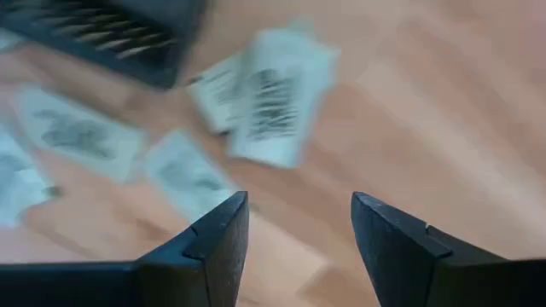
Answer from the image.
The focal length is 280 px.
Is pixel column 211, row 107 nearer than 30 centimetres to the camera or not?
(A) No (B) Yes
(B)
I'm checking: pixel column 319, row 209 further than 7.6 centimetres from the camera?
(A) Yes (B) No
(A)
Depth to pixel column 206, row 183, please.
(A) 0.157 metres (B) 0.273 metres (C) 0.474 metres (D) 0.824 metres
(A)
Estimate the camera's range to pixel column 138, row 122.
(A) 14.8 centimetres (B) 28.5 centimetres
(A)
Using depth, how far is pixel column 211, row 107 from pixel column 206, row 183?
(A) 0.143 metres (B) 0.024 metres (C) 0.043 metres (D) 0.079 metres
(C)
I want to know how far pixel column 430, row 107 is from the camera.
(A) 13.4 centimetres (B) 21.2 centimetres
(A)
